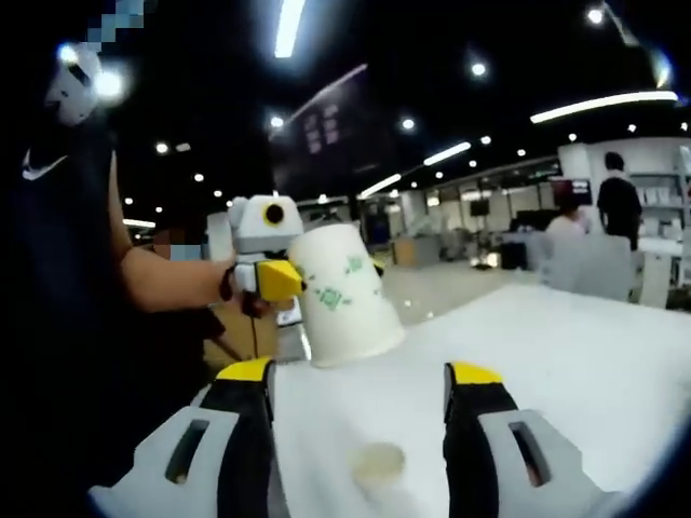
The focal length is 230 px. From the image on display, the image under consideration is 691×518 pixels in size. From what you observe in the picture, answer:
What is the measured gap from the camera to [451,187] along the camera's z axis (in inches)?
219.63

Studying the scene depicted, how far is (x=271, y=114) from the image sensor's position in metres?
2.403

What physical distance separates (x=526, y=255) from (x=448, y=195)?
9.678 feet

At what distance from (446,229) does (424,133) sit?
2870 millimetres

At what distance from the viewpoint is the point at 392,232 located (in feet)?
20.686

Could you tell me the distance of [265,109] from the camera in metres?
2.252

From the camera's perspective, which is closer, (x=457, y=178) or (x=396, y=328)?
(x=396, y=328)

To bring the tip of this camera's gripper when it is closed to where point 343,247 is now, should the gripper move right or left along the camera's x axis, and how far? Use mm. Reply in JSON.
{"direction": "left", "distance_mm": 19}

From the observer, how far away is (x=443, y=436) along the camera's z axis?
297 millimetres

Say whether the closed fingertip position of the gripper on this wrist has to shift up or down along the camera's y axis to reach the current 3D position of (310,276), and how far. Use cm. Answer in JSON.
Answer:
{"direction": "up", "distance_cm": 4.7}

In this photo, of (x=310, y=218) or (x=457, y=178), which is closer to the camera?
(x=457, y=178)

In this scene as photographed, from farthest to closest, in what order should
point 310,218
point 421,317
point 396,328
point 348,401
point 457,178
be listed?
point 310,218, point 457,178, point 421,317, point 348,401, point 396,328

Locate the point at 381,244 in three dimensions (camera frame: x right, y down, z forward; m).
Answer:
(0.712, -0.513, 6.410)

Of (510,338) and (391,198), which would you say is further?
(391,198)

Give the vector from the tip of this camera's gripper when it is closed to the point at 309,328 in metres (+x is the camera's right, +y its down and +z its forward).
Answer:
(-0.041, -0.014, 0.011)

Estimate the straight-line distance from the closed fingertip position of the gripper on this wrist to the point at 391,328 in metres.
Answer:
0.019

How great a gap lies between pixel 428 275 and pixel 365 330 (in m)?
4.910

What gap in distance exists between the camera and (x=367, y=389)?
0.489 m

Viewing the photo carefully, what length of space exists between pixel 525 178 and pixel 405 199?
3.330 meters

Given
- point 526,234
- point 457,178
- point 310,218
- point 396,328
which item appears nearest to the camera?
point 396,328

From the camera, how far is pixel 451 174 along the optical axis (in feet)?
18.048

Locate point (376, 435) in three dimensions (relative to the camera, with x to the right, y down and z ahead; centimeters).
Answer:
(3.7, 32.1, 33.5)

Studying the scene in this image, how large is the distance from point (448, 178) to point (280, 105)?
190.33 inches

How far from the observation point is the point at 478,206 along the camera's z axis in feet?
13.759

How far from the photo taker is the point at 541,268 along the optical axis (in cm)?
193.9

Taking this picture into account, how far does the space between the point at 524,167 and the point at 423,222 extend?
3172 mm

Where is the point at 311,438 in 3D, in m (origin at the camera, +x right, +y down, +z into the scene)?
(-0.087, 0.340, 0.339)
